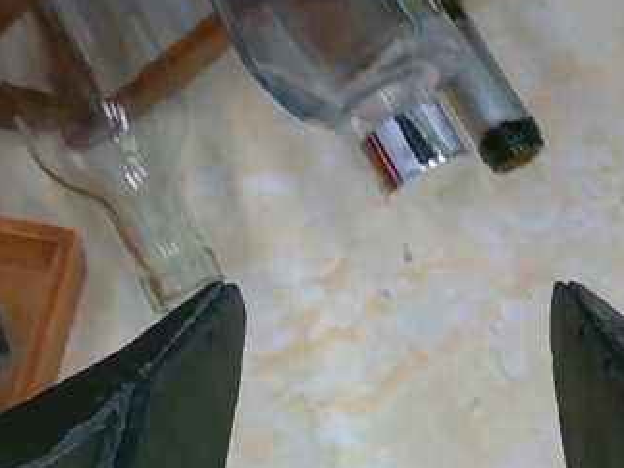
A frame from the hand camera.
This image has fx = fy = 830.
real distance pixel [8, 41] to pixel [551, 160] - 0.29 meters
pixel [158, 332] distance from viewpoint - 0.12 meters
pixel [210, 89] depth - 0.44 meters
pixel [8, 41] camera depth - 0.34 meters
